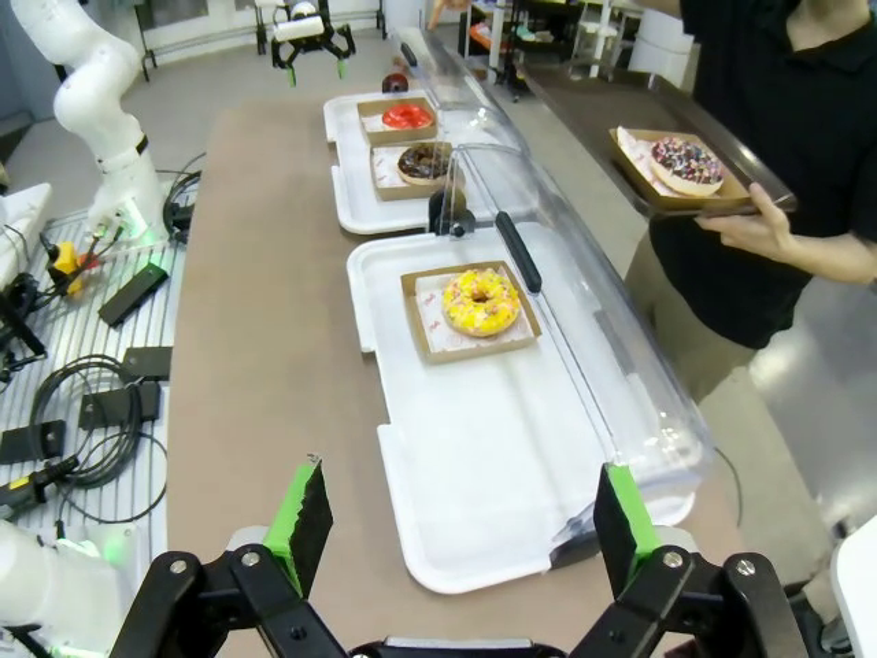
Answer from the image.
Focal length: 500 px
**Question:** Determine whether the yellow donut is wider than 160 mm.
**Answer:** No.

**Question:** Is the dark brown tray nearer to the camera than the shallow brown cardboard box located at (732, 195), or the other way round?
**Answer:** shallow brown cardboard box

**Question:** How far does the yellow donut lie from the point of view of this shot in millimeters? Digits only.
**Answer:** 610

